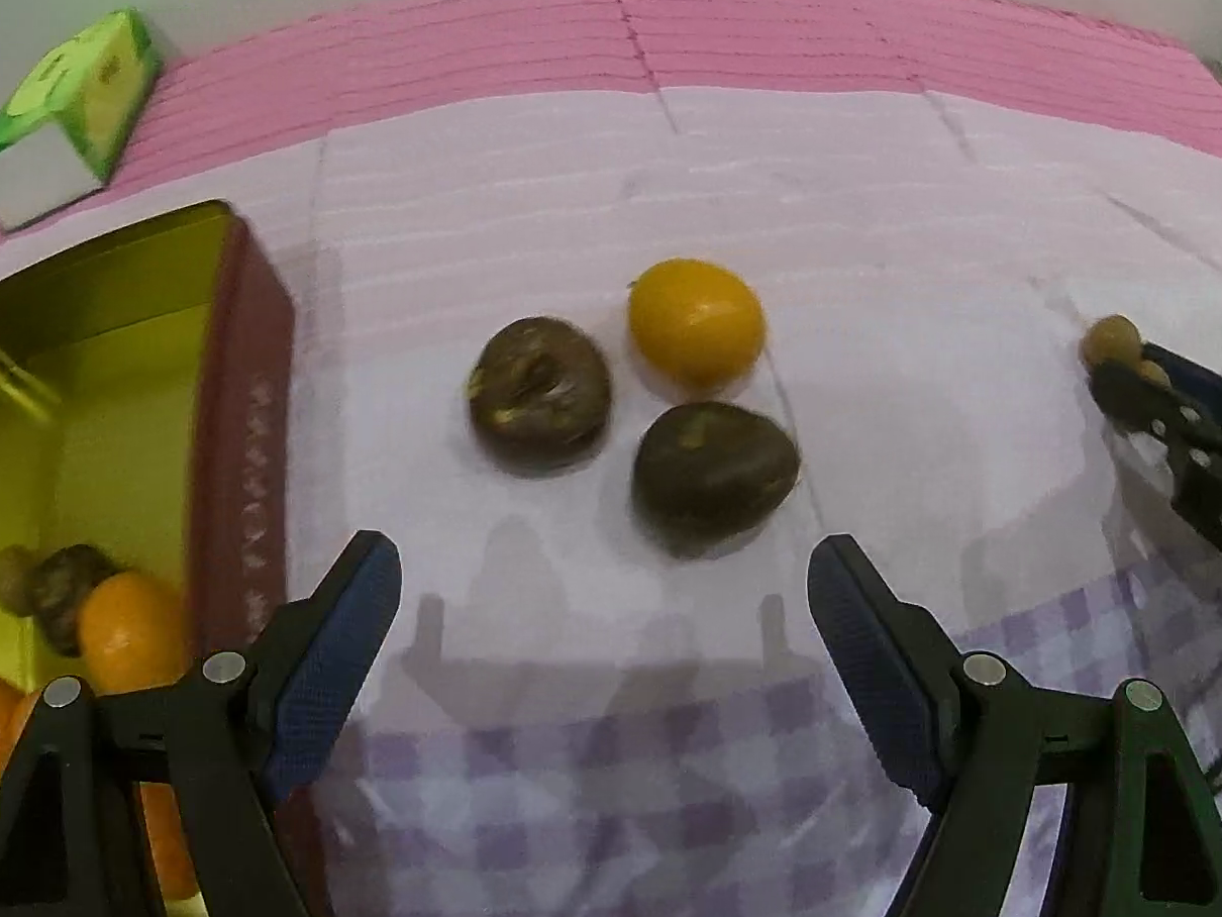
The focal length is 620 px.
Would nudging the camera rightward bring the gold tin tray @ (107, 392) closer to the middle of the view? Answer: no
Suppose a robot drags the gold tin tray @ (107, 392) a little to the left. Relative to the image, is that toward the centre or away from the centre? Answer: away from the centre
